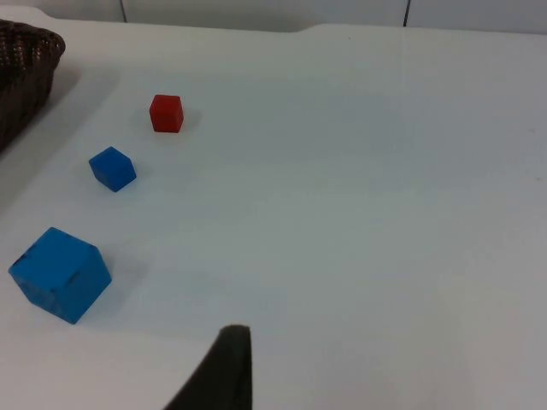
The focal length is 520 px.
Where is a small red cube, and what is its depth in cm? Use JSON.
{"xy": [167, 113], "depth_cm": 57.0}
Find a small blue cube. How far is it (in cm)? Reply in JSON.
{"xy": [113, 167], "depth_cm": 51.7}
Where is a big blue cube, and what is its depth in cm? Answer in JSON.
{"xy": [61, 273], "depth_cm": 40.8}
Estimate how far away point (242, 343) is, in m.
0.105
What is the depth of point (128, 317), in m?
0.439
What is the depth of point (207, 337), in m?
0.426
